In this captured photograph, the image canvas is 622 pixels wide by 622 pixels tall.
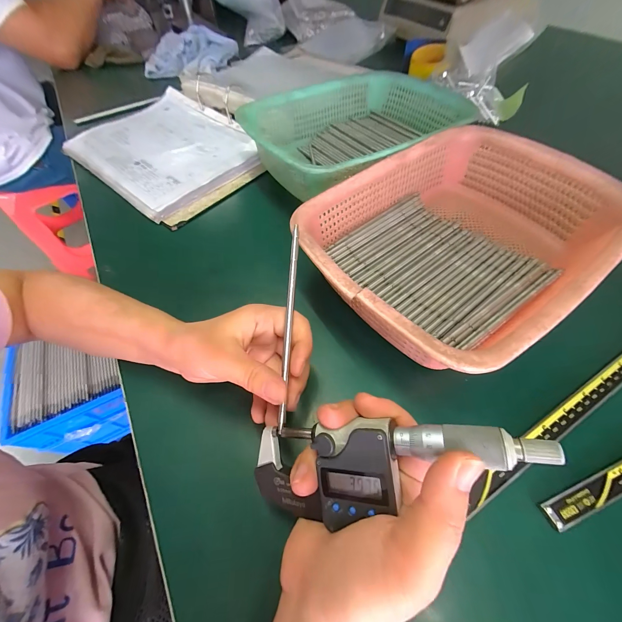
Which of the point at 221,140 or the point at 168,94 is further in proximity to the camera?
the point at 168,94

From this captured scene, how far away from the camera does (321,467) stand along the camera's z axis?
15.3 cm

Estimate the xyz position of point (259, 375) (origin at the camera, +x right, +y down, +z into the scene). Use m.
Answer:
(-0.034, 0.042, 0.181)

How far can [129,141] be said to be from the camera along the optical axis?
1.491ft

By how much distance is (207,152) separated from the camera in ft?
1.453

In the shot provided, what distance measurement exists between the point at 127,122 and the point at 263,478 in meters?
0.616

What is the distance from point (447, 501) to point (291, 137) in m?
0.495

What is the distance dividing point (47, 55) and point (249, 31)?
47.4cm

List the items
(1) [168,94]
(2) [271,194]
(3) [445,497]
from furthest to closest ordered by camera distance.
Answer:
(1) [168,94]
(2) [271,194]
(3) [445,497]

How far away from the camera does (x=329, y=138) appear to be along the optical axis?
0.456 metres

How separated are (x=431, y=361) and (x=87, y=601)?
33.8 centimetres

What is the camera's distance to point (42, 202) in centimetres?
91.0

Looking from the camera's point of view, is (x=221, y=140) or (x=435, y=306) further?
(x=221, y=140)

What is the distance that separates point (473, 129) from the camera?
0.341 meters

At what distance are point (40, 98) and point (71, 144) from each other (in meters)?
0.611

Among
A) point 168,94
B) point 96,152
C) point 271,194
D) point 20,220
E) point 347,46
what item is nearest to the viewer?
point 271,194

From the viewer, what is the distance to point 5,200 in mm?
866

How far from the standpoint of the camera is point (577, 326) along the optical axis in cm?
28.5

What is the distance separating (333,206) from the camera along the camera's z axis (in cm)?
29.2

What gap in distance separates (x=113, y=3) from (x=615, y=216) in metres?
1.178

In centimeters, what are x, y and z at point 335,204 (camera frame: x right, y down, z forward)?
(2.6, -11.2, 29.2)

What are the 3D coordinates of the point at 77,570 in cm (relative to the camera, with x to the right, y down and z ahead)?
(-19.2, 21.3, 22.7)

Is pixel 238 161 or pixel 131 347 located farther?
pixel 238 161
